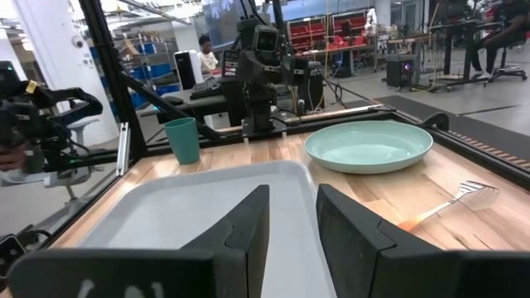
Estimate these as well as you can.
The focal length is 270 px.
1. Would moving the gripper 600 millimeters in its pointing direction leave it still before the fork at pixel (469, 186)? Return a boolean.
False
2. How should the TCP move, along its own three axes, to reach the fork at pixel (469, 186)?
Right: 11.8 inches, down: 5.5 inches and forward: 10.5 inches.
